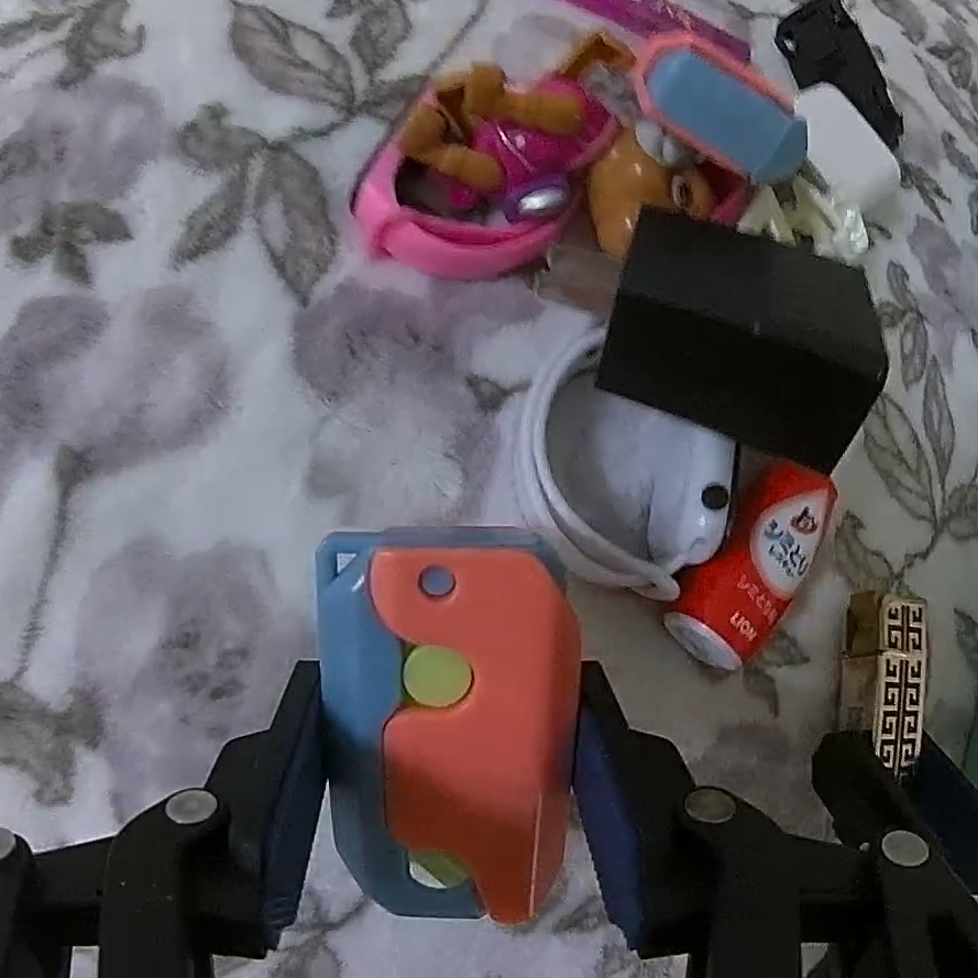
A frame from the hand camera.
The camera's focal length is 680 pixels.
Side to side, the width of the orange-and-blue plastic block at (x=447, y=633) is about 0.038 m.
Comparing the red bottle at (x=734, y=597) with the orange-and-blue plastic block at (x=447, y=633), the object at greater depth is the red bottle.
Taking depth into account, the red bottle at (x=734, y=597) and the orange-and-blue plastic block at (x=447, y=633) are 0.076 m apart.
